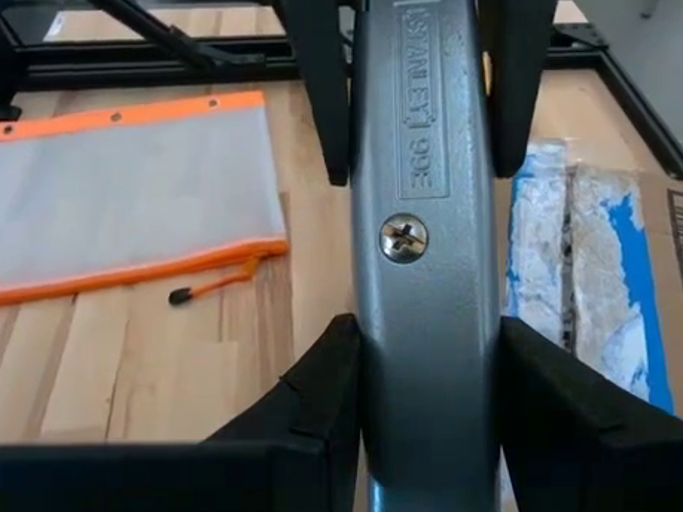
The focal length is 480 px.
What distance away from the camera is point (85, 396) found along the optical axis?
0.370 meters

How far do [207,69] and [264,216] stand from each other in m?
0.237

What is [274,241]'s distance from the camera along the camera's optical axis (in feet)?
1.438

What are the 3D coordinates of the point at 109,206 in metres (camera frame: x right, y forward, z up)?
(-0.221, 0.482, 0.048)

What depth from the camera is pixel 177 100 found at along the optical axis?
0.582m

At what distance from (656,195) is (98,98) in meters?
0.584

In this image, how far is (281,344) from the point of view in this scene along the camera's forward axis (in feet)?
1.282

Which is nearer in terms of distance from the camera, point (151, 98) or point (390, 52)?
point (390, 52)

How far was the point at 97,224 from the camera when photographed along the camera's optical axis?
0.469 metres

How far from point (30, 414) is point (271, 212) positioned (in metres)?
0.245

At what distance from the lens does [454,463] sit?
8.7cm

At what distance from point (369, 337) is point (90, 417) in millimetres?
340

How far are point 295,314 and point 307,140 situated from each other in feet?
0.719

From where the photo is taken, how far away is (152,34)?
55.2cm

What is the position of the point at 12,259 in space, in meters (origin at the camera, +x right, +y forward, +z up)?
(-0.287, 0.446, -0.003)

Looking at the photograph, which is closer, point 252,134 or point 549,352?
point 549,352

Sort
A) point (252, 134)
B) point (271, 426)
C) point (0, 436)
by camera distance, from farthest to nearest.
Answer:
point (252, 134) → point (0, 436) → point (271, 426)

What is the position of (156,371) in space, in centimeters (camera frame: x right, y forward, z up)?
(-13.9, 38.0, -8.8)

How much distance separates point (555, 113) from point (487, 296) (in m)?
0.551

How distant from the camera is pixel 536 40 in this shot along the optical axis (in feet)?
0.325

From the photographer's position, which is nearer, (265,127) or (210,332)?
(210,332)

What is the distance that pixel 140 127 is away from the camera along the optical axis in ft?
1.812

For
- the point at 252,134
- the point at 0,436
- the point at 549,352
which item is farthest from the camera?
the point at 252,134
